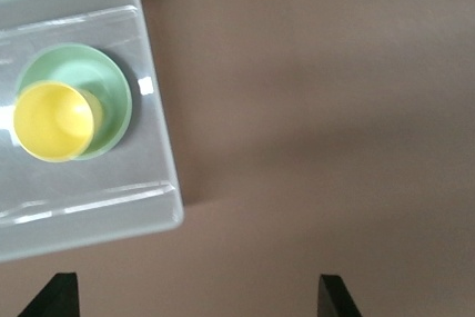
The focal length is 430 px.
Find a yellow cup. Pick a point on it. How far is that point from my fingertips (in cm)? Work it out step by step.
Where the fingertips would meet: at (198, 302), depth ≈ 16.4 cm
Yellow cup: at (58, 118), depth ≈ 46.9 cm
Ahead = object depth - fingertip depth = 46.9 - 16.4 = 30.5 cm
Right of the fingertips ≈ -17.3 cm
Down from the fingertips ≈ -8.5 cm
Straight-line distance = √(ahead² + right² + down²) = √(30.5² + (-17.3)² + (-8.5)²) = 36.1 cm
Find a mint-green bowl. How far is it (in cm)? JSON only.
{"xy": [78, 65], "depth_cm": 48.2}
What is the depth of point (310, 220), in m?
0.520
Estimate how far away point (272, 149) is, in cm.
50.7
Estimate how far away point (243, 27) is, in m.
0.489
